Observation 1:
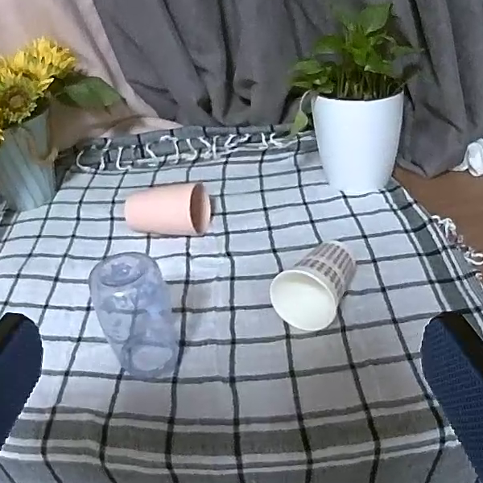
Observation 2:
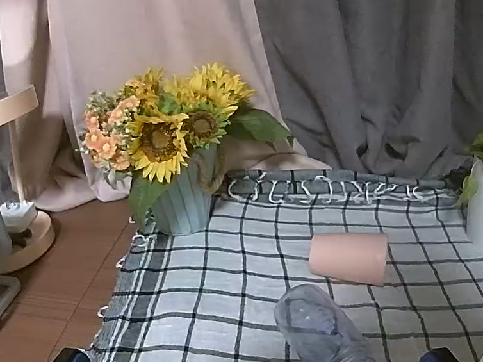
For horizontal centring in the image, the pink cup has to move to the left.
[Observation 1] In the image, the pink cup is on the left.
